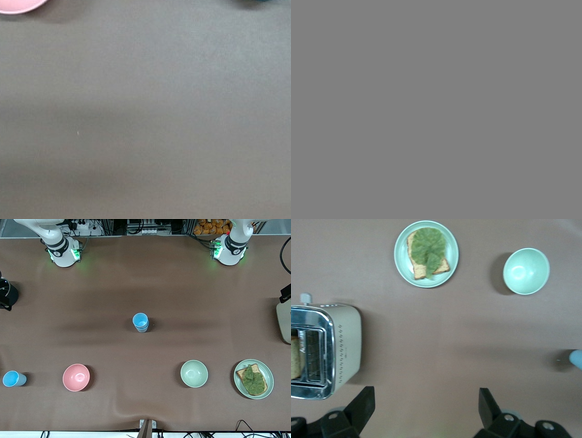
Q1. How far apart, point to point, are the spot at pixel (253, 138) and the spot at pixel (151, 107)?
A) 14.5 cm
B) 8.5 cm
A1. A)

Q2. Could you check if the spot at pixel (56, 66) is closer to the camera than 100 cm?
A) Yes
B) No
A2. A)

Q3. depth of the spot at pixel (54, 104)
A) 95.3 cm
B) 54.4 cm
A3. B)

Q4. how far away is the spot at pixel (39, 108) from the camera in this shot
A) 106.2 cm
B) 28.0 cm
C) 54.6 cm
A4. C)

Q5. Depth reading at the spot at pixel (264, 58)?
A) 52.8 cm
B) 115.4 cm
A5. A)

